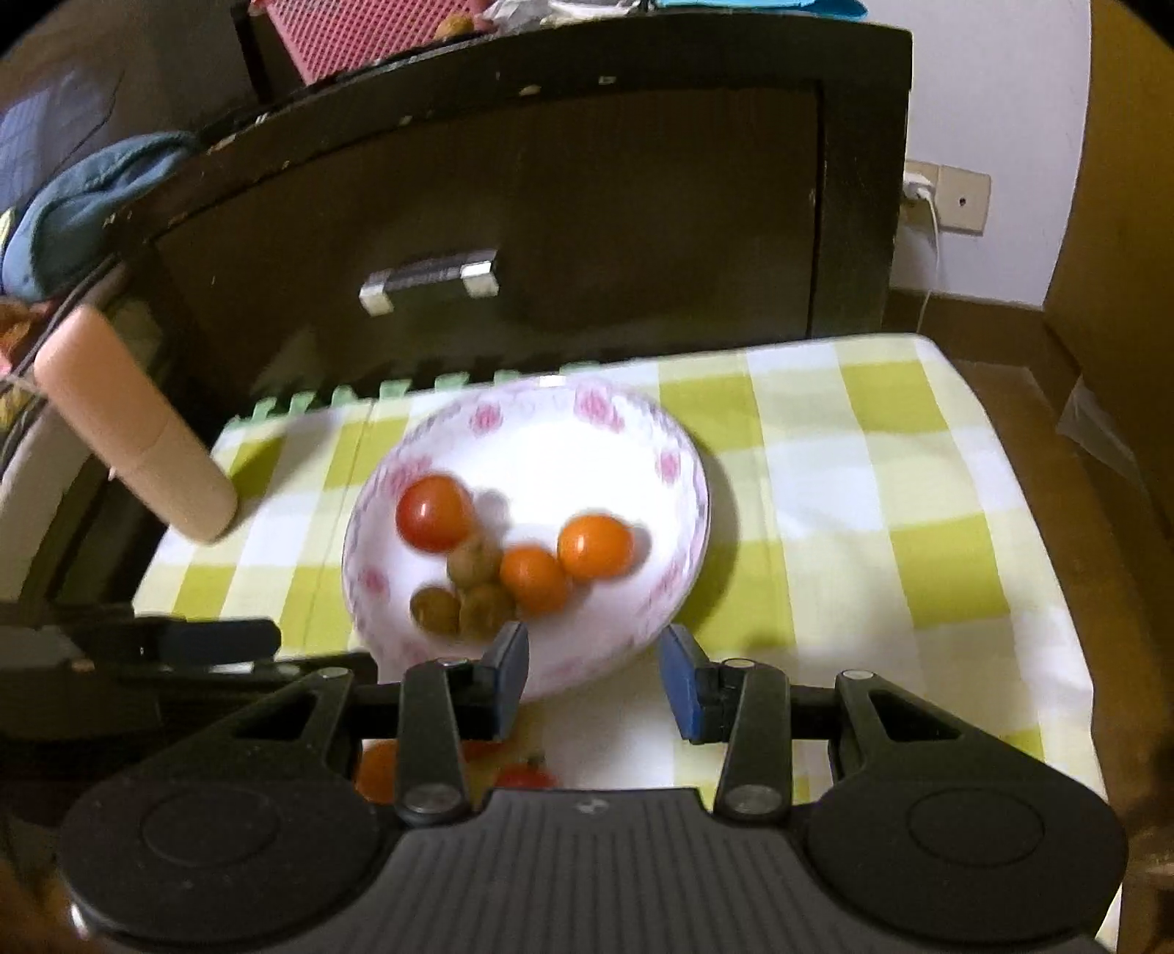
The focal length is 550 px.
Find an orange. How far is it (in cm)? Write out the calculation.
Location: (532, 574)
Endpoints: (511, 547), (558, 610)
Apparent span = sqrt((558 - 511)^2 + (610 - 547)^2) = 79 px
Actual span ≈ 3.4 cm
Distance = focal length * actual span / apparent span = 550 * 3.4 / 79 = 23.7 cm
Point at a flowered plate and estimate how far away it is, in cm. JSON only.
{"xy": [544, 452], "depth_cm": 30.2}
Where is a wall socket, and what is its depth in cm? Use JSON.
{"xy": [960, 190], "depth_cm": 49.7}
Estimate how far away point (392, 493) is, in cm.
28.8
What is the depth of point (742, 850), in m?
0.047
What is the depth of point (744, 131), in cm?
21.4
